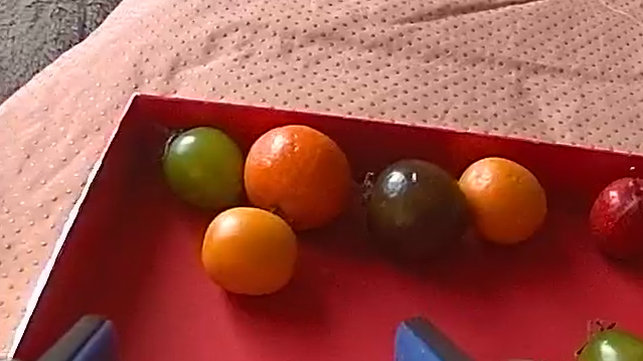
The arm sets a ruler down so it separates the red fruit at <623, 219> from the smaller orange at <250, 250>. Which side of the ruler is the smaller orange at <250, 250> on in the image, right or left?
left

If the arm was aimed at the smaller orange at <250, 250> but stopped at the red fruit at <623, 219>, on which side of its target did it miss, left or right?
right

